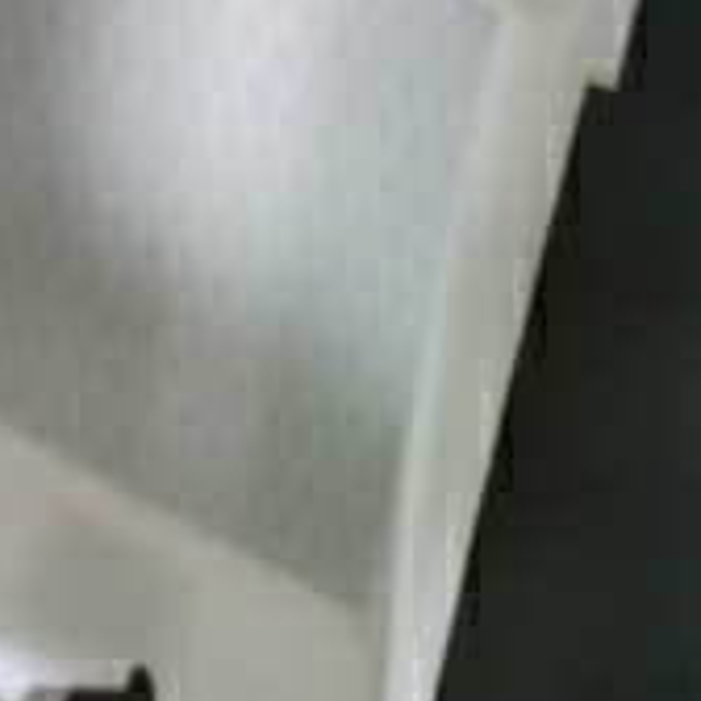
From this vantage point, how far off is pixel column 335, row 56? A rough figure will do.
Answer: 13 cm
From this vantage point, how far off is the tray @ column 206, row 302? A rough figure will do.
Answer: 13 cm
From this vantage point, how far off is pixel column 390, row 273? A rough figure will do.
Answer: 13 cm
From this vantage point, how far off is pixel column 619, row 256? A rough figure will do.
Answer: 14 cm
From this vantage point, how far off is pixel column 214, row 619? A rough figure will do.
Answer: 13 cm
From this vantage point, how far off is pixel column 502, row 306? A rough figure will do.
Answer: 10 cm
